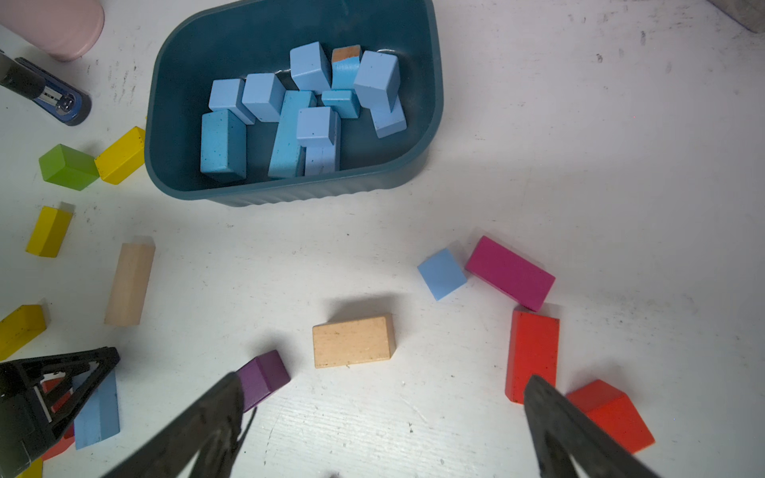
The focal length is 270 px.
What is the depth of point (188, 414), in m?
0.075
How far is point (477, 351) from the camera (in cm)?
21.6
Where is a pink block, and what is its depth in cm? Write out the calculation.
Position in the image: (495, 264)
Opposite edges: (500, 290), (520, 256)
Size in pixels = √((520 - 500)² + (290 - 256)²) = 39 px
True size ≈ 2.9 cm
Depth = focal length × true size / size in pixels = 270 × 2.9 / 39 = 20.1 cm
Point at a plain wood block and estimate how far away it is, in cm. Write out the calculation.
Position in the image: (359, 341)
Opposite edges: (314, 347), (394, 336)
Size in pixels = √((394 - 314)² + (347 - 336)²) = 81 px
True size ≈ 6.2 cm
Depth = focal length × true size / size in pixels = 270 × 6.2 / 81 = 20.7 cm
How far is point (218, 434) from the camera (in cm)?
8.3
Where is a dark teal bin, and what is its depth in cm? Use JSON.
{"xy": [237, 38], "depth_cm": 26.9}
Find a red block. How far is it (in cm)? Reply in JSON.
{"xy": [607, 405], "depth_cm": 17.3}
